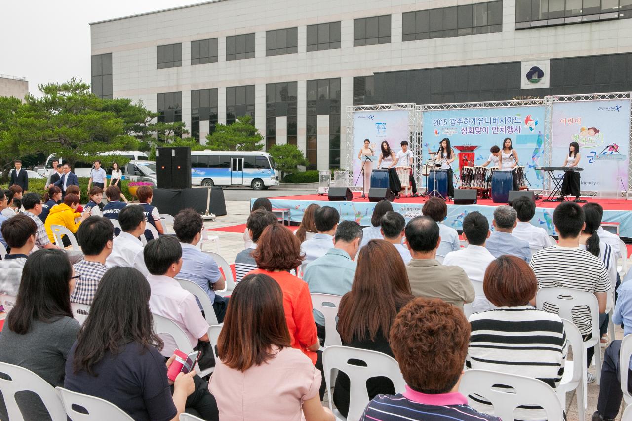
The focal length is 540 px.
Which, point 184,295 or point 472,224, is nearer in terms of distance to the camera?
point 184,295

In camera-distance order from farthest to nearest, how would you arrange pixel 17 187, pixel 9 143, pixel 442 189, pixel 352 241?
pixel 9 143 → pixel 442 189 → pixel 17 187 → pixel 352 241

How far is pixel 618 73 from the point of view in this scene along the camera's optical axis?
75.0ft

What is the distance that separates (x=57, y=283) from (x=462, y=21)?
31483 mm

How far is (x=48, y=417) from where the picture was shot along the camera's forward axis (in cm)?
242

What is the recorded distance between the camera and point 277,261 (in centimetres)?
328

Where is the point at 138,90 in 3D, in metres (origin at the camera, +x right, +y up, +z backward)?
(-13.74, 9.29, -41.88)

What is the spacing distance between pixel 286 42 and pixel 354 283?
118 ft

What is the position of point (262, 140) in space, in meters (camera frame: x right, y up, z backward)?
(-3.77, 4.94, -38.09)

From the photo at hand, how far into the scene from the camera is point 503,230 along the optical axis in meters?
4.93

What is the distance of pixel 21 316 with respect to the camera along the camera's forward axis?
2547mm

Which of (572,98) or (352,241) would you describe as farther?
(572,98)

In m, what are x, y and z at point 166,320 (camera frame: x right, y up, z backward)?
(-0.84, -0.62, -3.05)

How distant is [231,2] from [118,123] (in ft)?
66.6

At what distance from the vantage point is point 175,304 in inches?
125

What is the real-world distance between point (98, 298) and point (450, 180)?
12319 mm

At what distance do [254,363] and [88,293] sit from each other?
1.87 m

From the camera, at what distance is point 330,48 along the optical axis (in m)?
35.3

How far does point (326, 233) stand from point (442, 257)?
138cm

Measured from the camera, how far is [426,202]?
5668 mm

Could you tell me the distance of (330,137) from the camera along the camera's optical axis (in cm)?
3619

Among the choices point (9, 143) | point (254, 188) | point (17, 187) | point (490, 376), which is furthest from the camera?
point (254, 188)

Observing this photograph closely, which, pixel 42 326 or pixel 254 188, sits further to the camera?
pixel 254 188
